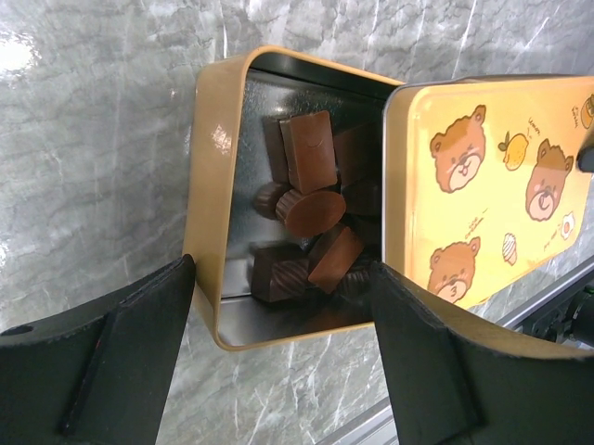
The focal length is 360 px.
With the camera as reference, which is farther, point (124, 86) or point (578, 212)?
point (578, 212)

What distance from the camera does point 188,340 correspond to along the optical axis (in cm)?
19.0

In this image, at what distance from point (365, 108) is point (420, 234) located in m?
0.077

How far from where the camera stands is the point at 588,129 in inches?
8.83

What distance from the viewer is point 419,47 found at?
8.42 inches

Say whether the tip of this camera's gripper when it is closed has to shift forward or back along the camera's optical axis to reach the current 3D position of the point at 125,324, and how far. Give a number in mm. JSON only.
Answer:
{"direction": "back", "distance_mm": 58}

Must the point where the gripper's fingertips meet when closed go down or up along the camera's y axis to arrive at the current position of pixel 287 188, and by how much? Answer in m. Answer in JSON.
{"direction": "up", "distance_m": 0.035}

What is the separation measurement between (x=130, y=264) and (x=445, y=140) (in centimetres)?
14.8

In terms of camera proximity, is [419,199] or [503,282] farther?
[503,282]

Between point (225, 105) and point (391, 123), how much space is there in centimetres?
6.5

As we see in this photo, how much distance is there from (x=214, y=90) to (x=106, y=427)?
113 mm

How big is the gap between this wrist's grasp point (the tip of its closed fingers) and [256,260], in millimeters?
38

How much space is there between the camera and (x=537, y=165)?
19.9 centimetres

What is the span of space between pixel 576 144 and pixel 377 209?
138mm

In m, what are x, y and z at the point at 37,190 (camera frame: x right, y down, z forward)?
(-0.100, -0.013, 0.139)

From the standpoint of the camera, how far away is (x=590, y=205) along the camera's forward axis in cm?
39.4

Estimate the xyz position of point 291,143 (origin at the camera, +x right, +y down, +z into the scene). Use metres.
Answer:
(-0.002, -0.036, 0.161)

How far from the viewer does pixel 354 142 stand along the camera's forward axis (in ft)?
0.602

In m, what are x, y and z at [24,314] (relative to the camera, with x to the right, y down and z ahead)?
(-0.112, 0.037, 0.148)

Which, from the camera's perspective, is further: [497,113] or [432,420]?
[497,113]

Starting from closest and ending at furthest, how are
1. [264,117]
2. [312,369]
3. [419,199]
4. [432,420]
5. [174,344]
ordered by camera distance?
[432,420]
[174,344]
[419,199]
[264,117]
[312,369]

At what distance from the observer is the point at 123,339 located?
91mm

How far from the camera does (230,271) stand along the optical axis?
0.182m

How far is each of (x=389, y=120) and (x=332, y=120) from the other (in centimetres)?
4.6

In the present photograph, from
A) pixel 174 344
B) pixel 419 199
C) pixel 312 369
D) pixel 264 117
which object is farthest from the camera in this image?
pixel 312 369

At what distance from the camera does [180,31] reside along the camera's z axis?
148 mm

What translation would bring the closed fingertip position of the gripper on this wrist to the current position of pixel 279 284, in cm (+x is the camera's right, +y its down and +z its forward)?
(-0.2, 1.1, 2.9)
